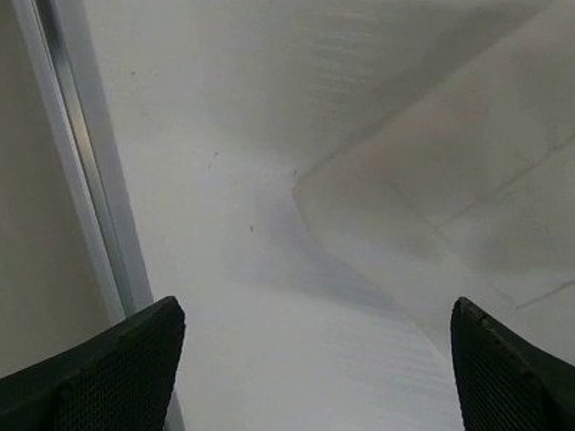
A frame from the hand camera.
the point at [413, 30] z-depth ... 14.2 centimetres
depth to the point at [239, 151] ... 18.3 centimetres
camera distance the point at [240, 96] minus the point at [496, 390] ... 7.1 centimetres
the point at [508, 58] distance from viewpoint ... 13.6 centimetres
further back: the point at [476, 311] or the point at [387, 367] ... the point at [387, 367]
Euclidean distance the point at [239, 151] to the point at [413, 30] ... 6.7 centimetres
